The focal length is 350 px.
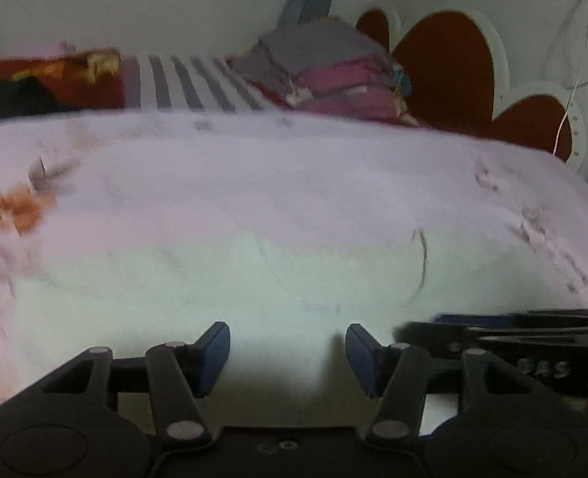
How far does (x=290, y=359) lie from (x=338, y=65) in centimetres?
130.4

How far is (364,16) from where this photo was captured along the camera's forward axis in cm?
161.7

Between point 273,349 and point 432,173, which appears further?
point 432,173

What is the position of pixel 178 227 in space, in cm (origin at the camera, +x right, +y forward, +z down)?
(-7.4, 21.4, -0.8)

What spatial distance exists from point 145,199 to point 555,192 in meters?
0.724

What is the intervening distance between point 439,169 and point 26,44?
1.756 m

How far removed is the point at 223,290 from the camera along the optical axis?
188mm

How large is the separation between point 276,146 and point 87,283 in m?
0.228

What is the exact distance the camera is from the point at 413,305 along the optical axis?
0.724 feet

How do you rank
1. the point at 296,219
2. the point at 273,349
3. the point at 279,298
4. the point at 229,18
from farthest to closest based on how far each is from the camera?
the point at 229,18 > the point at 296,219 > the point at 279,298 > the point at 273,349

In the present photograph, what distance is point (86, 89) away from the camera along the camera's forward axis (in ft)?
2.520

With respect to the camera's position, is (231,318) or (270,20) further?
(270,20)

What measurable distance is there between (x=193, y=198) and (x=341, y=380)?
0.159 metres

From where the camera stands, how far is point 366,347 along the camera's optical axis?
0.386 ft

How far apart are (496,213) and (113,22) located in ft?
5.562

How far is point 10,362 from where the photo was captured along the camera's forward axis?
0.114m

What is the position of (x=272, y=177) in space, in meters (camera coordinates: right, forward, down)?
(-0.018, 0.291, -0.052)

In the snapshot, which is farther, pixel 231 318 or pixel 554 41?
pixel 554 41

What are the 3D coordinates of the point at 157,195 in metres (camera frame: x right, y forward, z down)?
(-0.096, 0.231, -0.031)

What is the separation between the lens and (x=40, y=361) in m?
0.122

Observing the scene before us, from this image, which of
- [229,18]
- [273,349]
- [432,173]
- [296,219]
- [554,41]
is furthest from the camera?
[229,18]

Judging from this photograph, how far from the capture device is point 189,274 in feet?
0.620

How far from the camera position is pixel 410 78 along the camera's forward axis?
1425 millimetres
